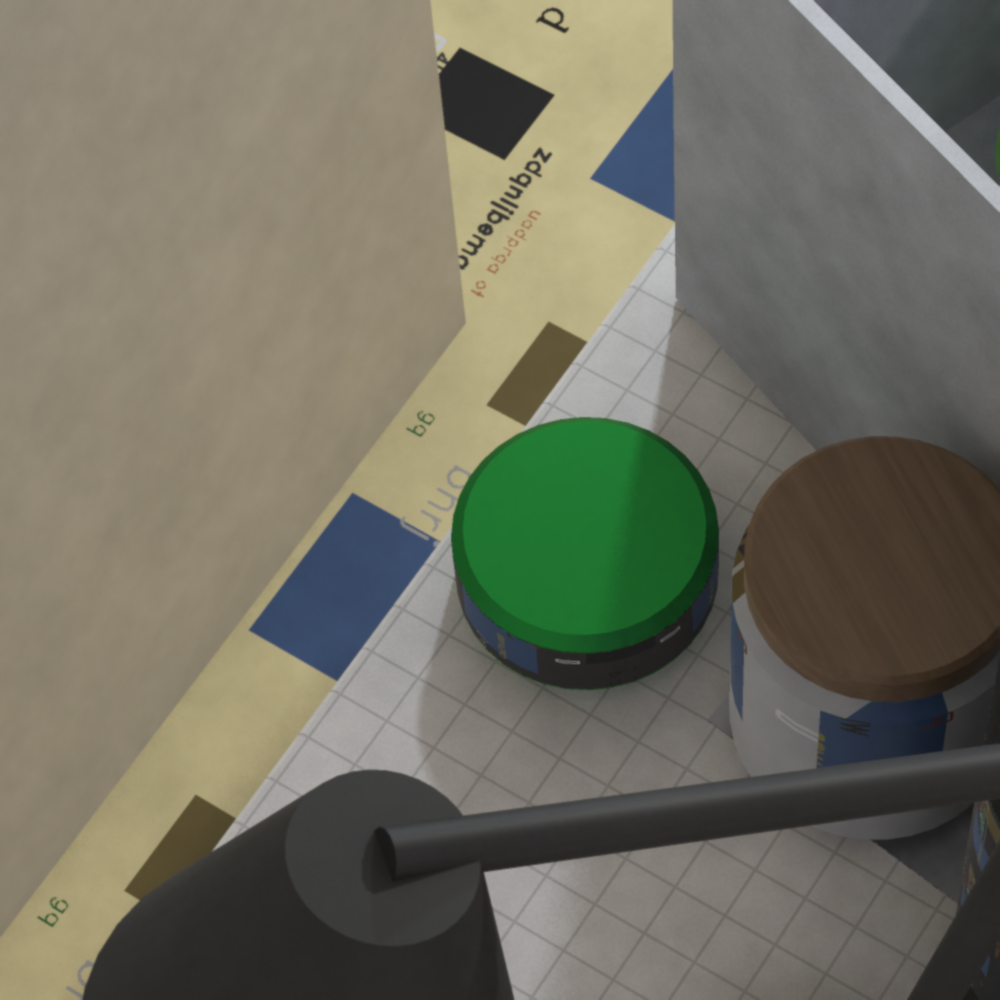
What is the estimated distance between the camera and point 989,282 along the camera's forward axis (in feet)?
3.16

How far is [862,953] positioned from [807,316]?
0.20 metres

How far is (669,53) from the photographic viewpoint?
2021 mm

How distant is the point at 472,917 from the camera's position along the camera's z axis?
0.70 m

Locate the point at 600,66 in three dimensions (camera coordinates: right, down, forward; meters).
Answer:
(0.058, -0.250, 2.019)

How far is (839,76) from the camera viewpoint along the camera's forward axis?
3.186 ft

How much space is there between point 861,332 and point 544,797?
0.18 metres

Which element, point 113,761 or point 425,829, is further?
point 113,761

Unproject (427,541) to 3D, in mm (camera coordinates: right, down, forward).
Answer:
(-39, 22, 1872)

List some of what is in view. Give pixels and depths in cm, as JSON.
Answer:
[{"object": "jar", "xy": [867, 615], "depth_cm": 100.1}]

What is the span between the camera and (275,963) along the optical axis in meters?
0.70

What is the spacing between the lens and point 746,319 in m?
1.14

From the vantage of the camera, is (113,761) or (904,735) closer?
(904,735)

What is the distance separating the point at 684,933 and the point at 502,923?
0.184 ft

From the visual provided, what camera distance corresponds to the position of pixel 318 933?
2.272 ft

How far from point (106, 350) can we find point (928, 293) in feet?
2.06

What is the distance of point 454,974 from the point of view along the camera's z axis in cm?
70.7

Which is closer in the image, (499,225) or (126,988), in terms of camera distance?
(126,988)
